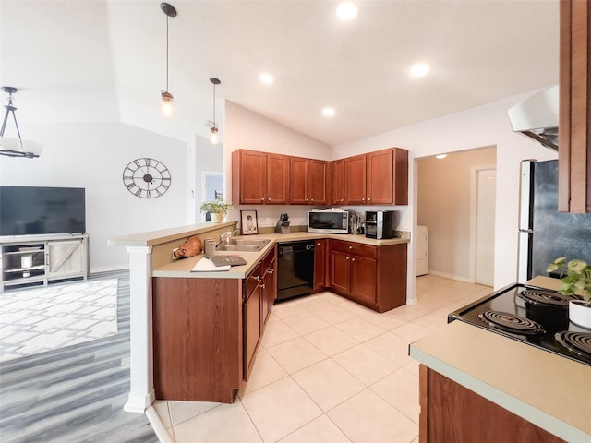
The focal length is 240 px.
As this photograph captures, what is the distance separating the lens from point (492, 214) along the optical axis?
13.3 feet

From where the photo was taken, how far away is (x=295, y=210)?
424cm

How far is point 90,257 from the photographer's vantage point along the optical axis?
482 centimetres

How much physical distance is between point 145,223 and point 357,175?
4616 millimetres

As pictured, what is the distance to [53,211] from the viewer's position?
427 centimetres

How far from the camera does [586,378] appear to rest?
0.62 meters

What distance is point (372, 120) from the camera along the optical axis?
3383mm

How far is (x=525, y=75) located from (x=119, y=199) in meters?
6.46

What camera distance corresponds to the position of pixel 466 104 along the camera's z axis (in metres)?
2.75

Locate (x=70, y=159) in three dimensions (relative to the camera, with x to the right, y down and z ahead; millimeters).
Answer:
(-4265, -1182, 4629)

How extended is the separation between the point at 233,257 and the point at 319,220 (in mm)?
2190

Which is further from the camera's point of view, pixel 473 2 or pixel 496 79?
pixel 496 79

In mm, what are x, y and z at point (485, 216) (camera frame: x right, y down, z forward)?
(3238, -87, 4164)

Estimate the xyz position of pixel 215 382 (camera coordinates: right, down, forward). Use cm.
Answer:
(-55, 111, 168)

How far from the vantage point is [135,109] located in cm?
437

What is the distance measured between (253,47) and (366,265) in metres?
2.76

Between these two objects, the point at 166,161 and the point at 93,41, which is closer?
the point at 93,41

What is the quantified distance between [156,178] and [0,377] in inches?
168

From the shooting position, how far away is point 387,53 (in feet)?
6.92

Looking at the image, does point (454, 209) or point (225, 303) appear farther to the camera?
point (454, 209)

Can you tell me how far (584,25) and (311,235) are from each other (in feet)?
10.5

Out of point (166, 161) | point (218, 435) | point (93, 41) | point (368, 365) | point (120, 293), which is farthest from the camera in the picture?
point (166, 161)

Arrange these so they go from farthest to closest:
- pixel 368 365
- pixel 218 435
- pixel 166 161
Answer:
pixel 166 161, pixel 368 365, pixel 218 435
